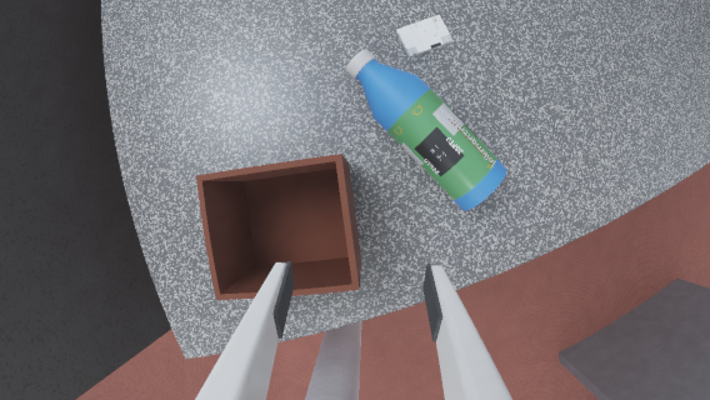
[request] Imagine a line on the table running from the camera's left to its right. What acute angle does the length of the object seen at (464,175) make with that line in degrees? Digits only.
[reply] 46
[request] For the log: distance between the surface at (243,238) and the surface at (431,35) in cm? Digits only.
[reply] 28.7
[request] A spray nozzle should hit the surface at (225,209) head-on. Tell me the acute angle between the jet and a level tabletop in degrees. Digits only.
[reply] 0
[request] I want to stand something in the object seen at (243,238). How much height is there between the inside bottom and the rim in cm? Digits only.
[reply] 9.9
